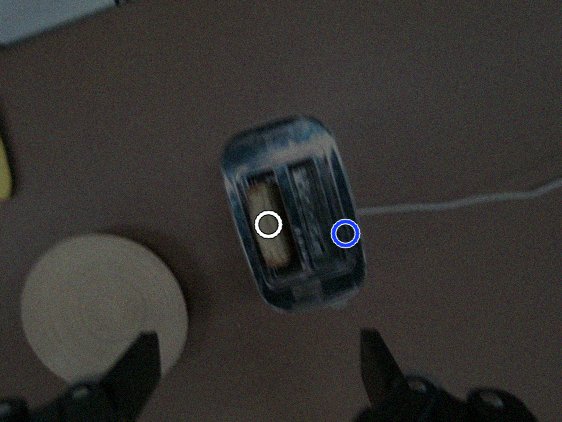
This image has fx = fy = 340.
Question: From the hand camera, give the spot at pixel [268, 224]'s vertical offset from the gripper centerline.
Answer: Up by 1.9 centimeters.

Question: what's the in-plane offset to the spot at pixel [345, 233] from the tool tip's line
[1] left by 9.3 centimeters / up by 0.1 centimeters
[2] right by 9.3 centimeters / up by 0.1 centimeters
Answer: [2]

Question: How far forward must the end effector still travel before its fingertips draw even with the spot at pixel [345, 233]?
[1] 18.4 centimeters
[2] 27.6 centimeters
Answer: [2]

